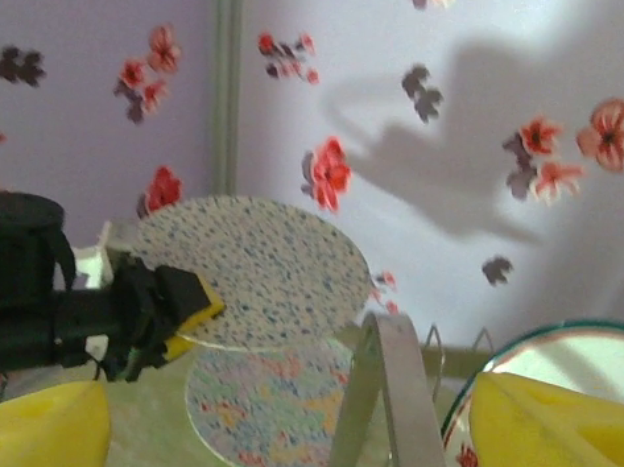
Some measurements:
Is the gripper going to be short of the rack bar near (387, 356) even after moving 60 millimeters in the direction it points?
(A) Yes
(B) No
A
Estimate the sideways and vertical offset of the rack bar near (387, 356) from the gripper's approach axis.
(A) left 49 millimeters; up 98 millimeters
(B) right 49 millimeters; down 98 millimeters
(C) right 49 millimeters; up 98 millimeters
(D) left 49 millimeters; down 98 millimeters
B
